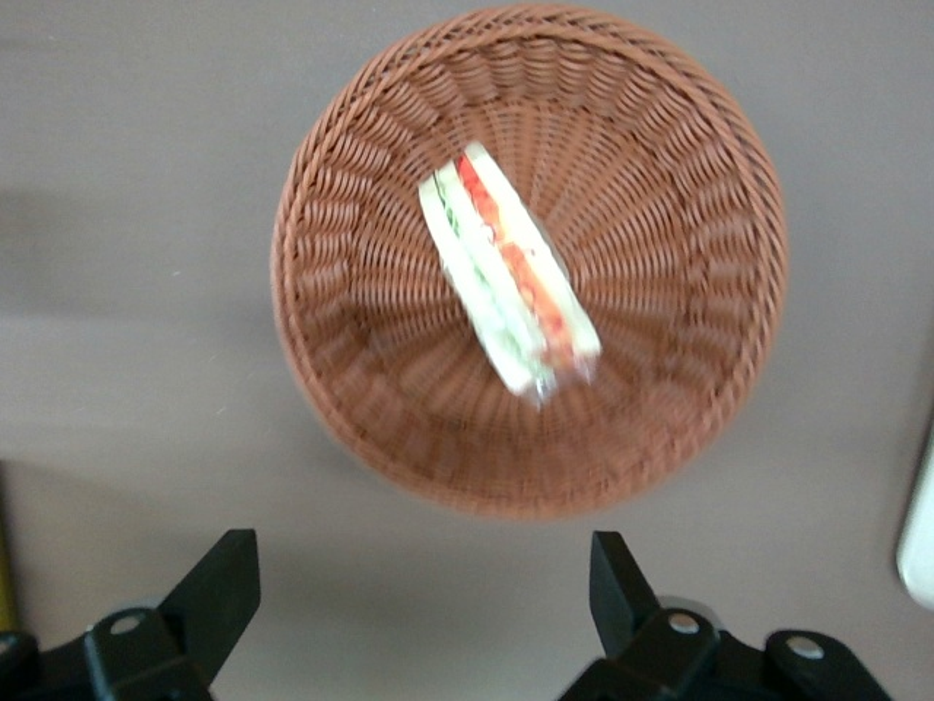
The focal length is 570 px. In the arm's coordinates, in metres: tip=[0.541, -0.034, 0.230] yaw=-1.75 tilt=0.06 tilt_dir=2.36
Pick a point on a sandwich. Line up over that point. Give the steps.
Sandwich: at (510, 267)
Going straight down, the gripper lands at: (461, 366)
Gap right in the picture ≈ 0.028 m
Gap up in the picture ≈ 0.069 m
Picture right, in the arm's axes = (cos(yaw), sin(yaw)) = (cos(-1.75), sin(-1.75)) = (-0.178, -0.984)
Picture up, in the arm's axes = (-sin(yaw), cos(yaw)) = (0.984, -0.178)
Move = gap right × picture right + gap up × picture up = 0.028 × (-0.178, -0.984) + 0.069 × (0.984, -0.178) = (0.063, -0.040) m
New position = tip + move = (0.541, -0.034) + (0.063, -0.040) = (0.604, -0.074) m
Length of the move = √(0.063² + (-0.040)²) = 0.075 m
Lined up before moving (within 0.02 m)? 0.075 ≥ 0.02, so no
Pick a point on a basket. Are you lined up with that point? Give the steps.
Basket: at (364, 221)
Going straight down, the gripper lands at: (461, 366)
Gap right in the picture ≈ -0.060 m
Gap up in the picture ≈ 0.095 m
Picture right, in the arm's axes = (cos(yaw), sin(yaw)) = (cos(-1.75), sin(-1.75)) = (-0.178, -0.984)
Picture up, in the arm's axes = (-sin(yaw), cos(yaw)) = (0.984, -0.178)
Move = gap right × picture right + gap up × picture up = -0.060 × (-0.178, -0.984) + 0.095 × (0.984, -0.178) = (0.104, 0.042) m
New position = tip + move = (0.541, -0.034) + (0.104, 0.042) = (0.645, 0.008) m
Length of the move = √(0.104² + 0.042²) = 0.112 m
Lined up (within 0.02 m)? 0.112 ≥ 0.02, so no
